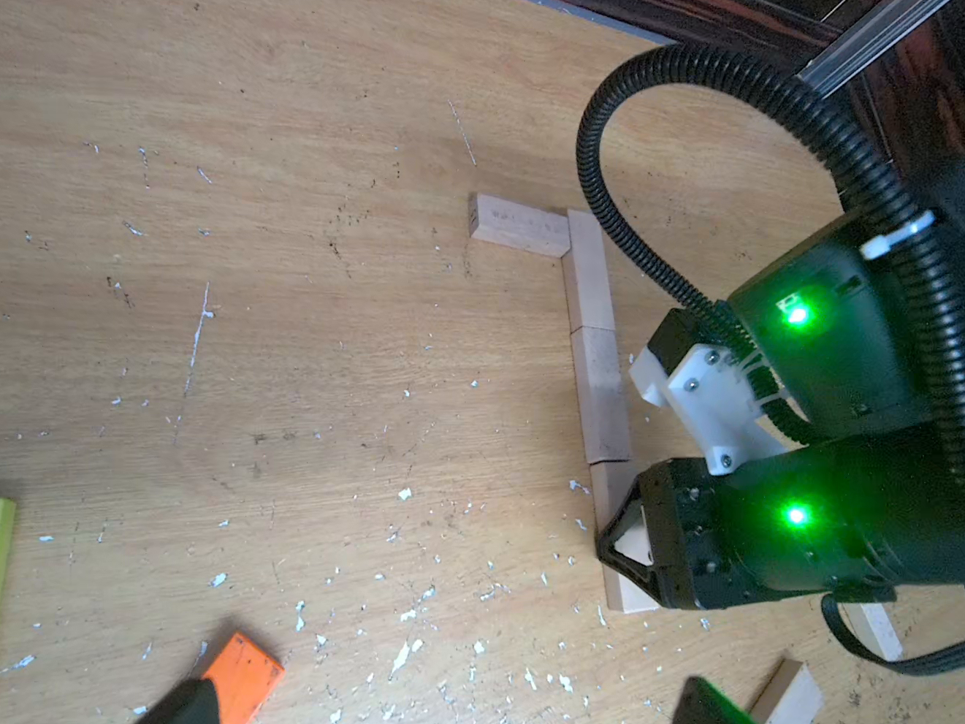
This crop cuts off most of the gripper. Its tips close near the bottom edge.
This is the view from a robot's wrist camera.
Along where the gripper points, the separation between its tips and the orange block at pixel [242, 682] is 85mm.
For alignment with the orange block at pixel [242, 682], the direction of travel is left.
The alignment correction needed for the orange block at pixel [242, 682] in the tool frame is 85mm left and 108mm down.
